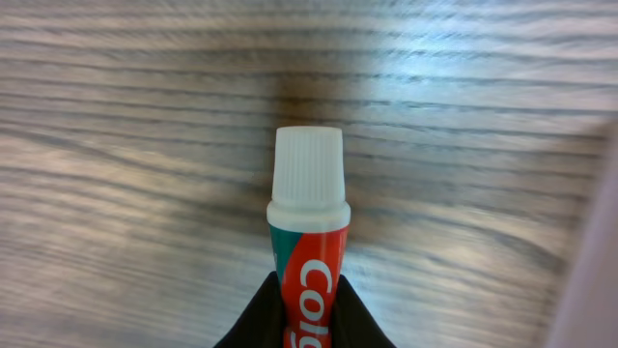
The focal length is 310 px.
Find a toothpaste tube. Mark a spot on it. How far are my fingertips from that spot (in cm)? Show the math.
Where the fingertips would meet: pixel (307, 286), depth ≈ 9.5 cm
Toothpaste tube: pixel (307, 213), depth ≈ 7.4 cm
Forward = object depth - fingertip depth = 7.4 - 9.5 = -2.1 cm
Right of the fingertips ≈ 0.0 cm
Down from the fingertips ≈ -2.5 cm
Straight-line distance = √(forward² + right² + down²) = √((-2.1)² + 0.0² + (-2.5)²) = 3.3 cm
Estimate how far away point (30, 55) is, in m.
0.101
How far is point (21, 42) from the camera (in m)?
0.100
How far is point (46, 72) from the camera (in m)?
0.102
